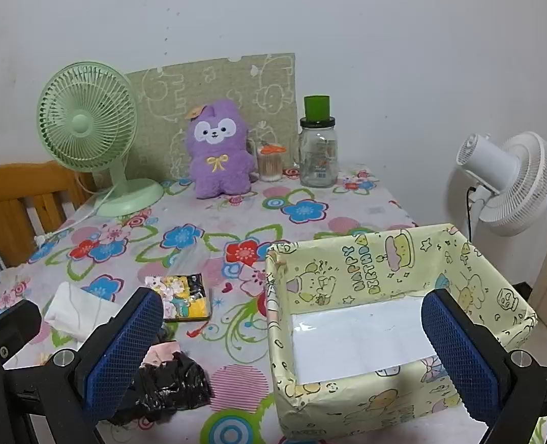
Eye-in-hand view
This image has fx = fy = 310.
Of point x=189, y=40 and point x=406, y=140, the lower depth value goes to point x=189, y=40.
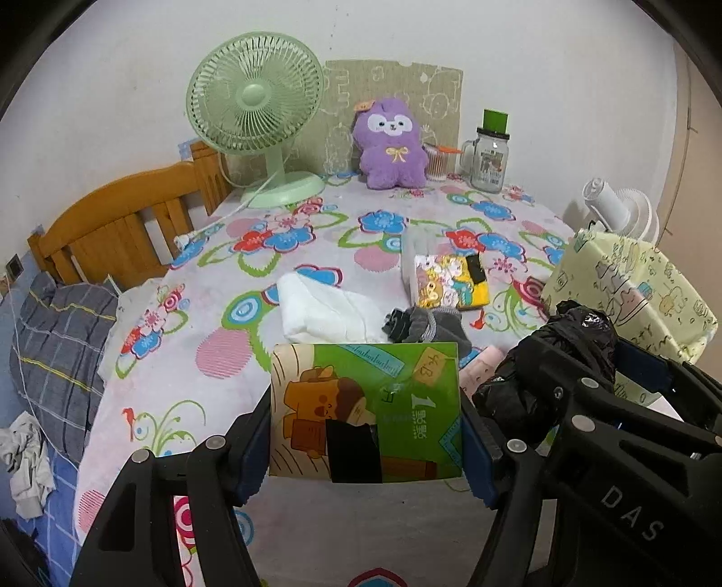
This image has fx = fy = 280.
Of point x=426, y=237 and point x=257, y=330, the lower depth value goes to point x=257, y=330.
